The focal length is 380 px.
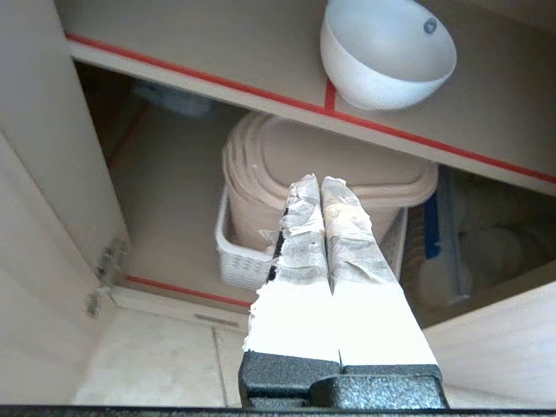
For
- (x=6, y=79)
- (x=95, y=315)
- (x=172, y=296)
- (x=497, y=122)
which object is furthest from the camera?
(x=172, y=296)

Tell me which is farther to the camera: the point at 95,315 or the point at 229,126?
the point at 229,126

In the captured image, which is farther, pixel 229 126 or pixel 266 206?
pixel 229 126

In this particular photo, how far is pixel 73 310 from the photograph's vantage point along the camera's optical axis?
464 millimetres

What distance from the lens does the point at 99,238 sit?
49.6 centimetres

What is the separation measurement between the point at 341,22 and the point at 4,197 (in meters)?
0.31

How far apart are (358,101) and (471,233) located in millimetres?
410

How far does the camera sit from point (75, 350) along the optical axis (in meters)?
0.52

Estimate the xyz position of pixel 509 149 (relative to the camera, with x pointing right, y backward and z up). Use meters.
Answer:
(0.229, -0.362, 0.059)

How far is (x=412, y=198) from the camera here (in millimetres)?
425

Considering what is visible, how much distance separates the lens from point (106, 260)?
0.54 metres

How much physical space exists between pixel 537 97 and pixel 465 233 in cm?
25.3

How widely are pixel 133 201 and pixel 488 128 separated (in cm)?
59.8

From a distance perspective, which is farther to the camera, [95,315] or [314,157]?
[95,315]

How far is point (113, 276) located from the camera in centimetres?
56.0

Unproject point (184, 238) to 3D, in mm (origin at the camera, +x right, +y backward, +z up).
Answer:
(-173, -695, -55)

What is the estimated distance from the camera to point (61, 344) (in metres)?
0.46

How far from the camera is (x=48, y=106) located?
0.31 meters

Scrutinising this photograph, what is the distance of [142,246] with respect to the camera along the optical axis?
672 mm

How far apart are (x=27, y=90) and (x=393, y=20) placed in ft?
1.01

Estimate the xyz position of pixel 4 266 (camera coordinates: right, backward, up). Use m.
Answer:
(-0.219, -0.302, -0.046)

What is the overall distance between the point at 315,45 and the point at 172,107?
1.808ft

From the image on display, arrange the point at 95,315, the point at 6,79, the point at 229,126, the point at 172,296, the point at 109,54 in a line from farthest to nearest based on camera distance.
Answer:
the point at 229,126, the point at 172,296, the point at 95,315, the point at 109,54, the point at 6,79
